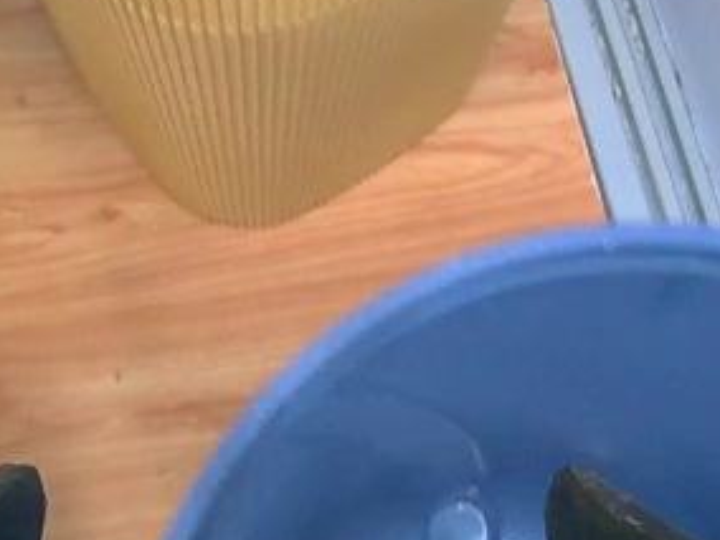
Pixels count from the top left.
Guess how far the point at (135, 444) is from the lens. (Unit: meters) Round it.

0.48 meters.

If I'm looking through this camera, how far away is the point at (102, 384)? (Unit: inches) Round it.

19 inches.

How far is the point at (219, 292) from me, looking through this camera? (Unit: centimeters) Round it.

51 centimeters.

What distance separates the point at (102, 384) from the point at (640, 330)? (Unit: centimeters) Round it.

31 centimeters.

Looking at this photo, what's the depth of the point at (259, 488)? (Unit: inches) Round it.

9 inches.

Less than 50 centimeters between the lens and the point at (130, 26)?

Yes.

